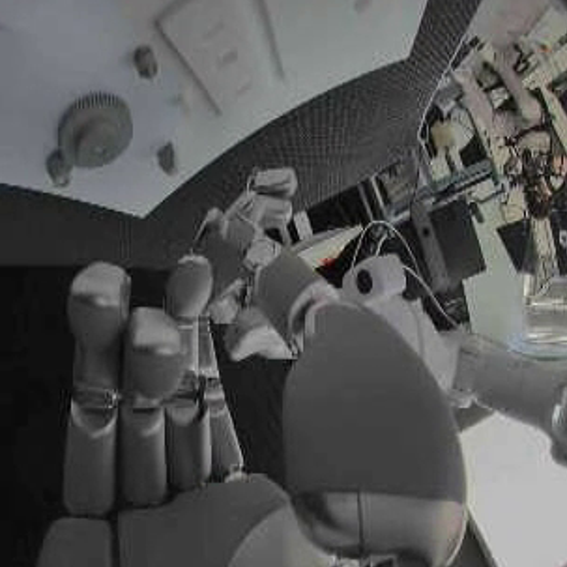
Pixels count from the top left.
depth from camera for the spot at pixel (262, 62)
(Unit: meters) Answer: 0.195 meters.
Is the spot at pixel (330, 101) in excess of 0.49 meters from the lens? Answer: Nope.
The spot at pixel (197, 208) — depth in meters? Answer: 0.402 meters.
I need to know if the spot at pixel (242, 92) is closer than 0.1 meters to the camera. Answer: Nope.
